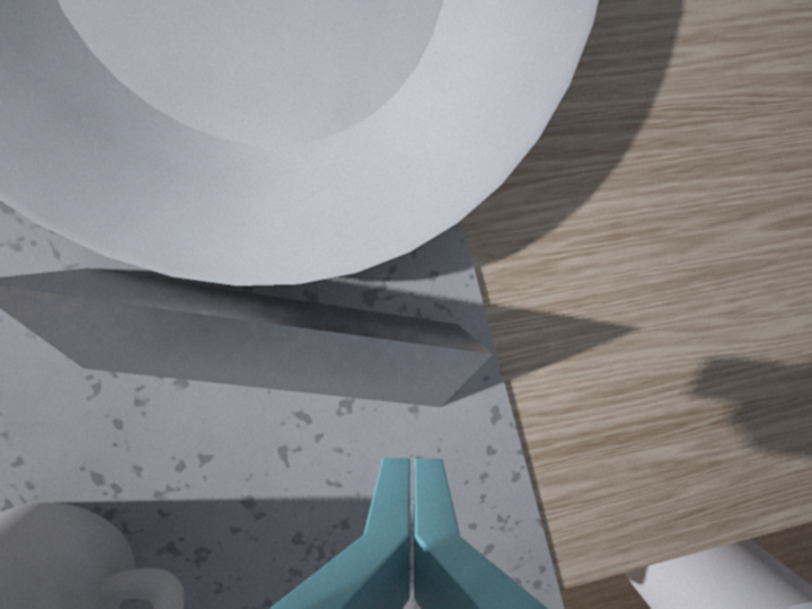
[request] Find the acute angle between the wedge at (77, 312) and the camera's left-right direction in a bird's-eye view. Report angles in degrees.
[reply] 10
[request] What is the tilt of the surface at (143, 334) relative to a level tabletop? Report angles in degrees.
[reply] 46
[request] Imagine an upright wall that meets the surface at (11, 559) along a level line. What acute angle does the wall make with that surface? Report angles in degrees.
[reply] 2
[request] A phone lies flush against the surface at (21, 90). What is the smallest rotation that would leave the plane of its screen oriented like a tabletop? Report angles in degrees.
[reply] 22
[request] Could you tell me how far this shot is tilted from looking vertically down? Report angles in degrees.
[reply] 13
